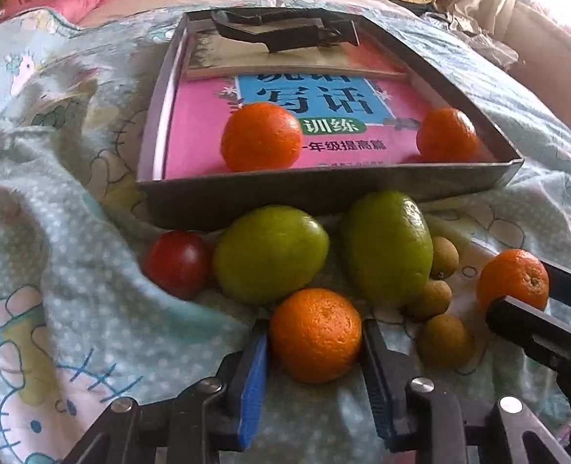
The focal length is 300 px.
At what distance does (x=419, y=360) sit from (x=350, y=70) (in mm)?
240

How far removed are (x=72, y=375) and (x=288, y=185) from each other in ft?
0.399

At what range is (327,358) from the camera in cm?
9.9

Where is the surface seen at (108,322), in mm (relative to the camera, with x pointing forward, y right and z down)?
(102, -73, 35)

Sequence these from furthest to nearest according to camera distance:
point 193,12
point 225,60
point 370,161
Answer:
point 193,12, point 225,60, point 370,161

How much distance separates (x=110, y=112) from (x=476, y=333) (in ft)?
0.868

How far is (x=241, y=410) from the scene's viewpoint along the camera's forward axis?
70 millimetres

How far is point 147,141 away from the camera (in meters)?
0.133

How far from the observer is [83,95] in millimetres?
187

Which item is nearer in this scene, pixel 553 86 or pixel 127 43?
pixel 127 43

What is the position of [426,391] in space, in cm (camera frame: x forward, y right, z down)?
(6.8, 3.8, 4.4)

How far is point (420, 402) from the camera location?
0.066 meters

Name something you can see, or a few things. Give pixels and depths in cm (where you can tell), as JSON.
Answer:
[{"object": "larger green fruit", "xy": [387, 246], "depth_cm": 12.2}, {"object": "pink book", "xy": [203, 138], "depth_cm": 17.8}, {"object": "box", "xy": [321, 196], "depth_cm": 13.8}, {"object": "patterned bedspread", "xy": [51, 299]}]

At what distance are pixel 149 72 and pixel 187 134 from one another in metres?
0.105

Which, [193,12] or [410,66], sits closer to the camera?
[410,66]

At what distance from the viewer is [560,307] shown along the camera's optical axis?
13.1 cm

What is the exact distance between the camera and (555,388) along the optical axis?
0.105m

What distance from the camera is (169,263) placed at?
0.380 ft
